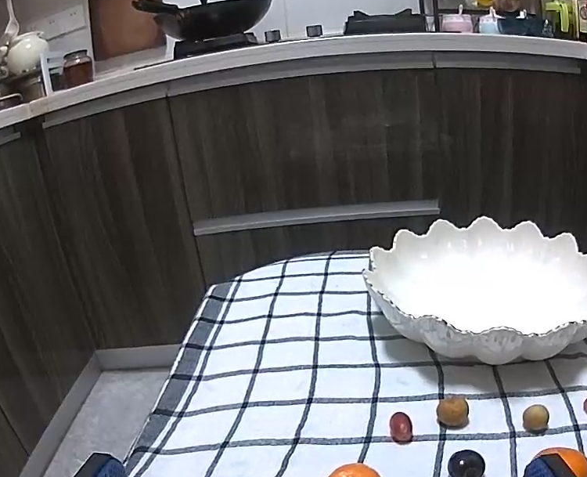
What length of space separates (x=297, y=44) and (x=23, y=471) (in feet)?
3.603

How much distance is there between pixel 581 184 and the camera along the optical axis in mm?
1035

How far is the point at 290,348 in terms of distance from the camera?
513 millimetres

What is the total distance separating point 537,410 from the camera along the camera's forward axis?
34.3 cm

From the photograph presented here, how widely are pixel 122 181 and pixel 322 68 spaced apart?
0.539 meters

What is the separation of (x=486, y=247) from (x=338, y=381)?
0.296 m

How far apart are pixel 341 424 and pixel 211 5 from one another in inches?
42.98

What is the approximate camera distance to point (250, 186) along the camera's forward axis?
111.5cm

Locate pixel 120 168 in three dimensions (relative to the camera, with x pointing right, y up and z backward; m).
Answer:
(-0.420, 0.179, -1.114)

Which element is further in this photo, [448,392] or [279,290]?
[279,290]

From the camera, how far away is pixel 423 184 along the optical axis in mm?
1083

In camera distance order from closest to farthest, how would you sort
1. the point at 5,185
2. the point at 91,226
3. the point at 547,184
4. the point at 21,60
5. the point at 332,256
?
the point at 332,256 < the point at 5,185 < the point at 547,184 < the point at 91,226 < the point at 21,60

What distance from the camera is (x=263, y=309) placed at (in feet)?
1.964

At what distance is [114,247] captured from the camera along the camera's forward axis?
3.906ft

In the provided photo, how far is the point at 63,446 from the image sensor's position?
3.418ft

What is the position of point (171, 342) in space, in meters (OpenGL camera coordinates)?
(-0.342, -0.282, -1.289)

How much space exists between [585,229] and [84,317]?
1.376 metres

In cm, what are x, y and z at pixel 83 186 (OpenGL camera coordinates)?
(-52.8, 14.5, -113.3)

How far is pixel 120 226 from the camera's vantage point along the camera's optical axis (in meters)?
1.169

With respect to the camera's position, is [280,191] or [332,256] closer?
[332,256]

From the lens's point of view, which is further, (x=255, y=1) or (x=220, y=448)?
(x=255, y=1)

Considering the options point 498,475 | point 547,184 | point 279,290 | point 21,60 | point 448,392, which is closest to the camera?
point 498,475

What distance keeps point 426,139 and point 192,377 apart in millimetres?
785
